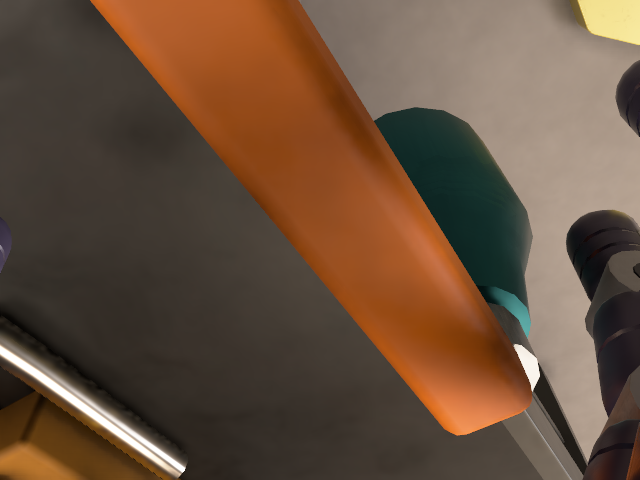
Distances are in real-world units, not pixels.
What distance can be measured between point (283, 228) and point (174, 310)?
0.21 meters

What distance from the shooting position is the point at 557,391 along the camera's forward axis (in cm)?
168.1

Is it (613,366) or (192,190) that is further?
(192,190)

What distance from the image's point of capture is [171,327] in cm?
32.7

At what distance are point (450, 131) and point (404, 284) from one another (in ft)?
0.42

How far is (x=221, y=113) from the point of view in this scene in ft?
0.34

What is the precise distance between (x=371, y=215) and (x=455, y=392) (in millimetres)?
61

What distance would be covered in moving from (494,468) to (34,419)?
310 millimetres

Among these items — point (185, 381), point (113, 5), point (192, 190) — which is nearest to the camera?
point (113, 5)

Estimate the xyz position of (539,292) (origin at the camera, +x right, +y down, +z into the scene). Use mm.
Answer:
(555, 133, 1457)

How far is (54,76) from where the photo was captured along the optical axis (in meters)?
0.24

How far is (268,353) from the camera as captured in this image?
13.47 inches

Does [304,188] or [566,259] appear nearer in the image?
[304,188]

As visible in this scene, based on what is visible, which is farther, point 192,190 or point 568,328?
point 568,328

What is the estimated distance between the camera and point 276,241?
0.971 ft

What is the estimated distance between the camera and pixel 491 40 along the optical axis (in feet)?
3.57

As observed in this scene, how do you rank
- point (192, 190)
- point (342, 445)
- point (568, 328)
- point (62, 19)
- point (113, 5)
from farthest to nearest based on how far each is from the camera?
point (568, 328)
point (342, 445)
point (192, 190)
point (62, 19)
point (113, 5)

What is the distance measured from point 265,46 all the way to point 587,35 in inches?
46.17

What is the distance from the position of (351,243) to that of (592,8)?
109.3cm

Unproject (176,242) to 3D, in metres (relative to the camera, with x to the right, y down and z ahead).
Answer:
(-0.073, 0.001, 0.294)

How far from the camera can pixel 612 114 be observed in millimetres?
1186

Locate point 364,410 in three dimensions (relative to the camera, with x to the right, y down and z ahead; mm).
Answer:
(29, 111, 376)

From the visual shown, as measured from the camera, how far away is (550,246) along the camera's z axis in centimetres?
137.5
